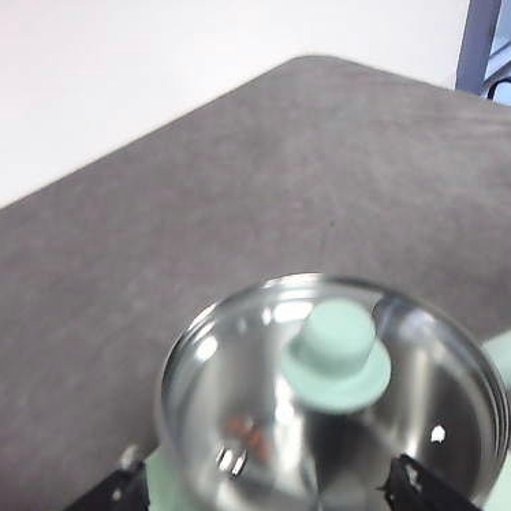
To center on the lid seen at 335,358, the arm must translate right.
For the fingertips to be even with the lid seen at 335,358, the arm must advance 13 centimeters.
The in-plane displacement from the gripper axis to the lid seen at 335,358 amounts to 3 centimeters right and 3 centimeters down.
